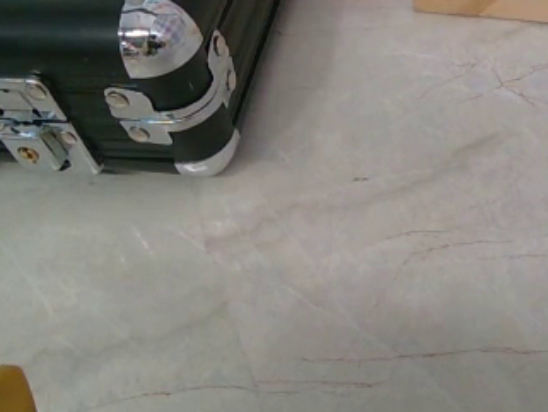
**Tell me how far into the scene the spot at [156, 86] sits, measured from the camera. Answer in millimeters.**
around 175 mm

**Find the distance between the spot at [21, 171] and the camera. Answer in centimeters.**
around 23.6 cm

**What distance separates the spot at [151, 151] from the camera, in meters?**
around 0.199 m

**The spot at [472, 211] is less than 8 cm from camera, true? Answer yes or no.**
no

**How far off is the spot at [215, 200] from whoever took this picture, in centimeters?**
around 21.2 cm

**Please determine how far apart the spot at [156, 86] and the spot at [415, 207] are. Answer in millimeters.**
around 81 mm

